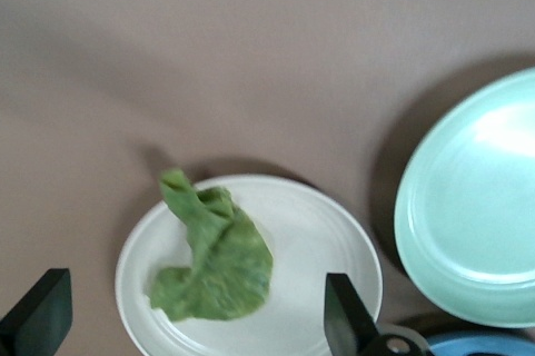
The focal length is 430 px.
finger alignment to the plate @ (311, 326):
right by 78 mm, down by 107 mm
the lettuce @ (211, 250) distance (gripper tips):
145 mm
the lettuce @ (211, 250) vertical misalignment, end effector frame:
down by 36 mm
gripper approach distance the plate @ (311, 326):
164 mm
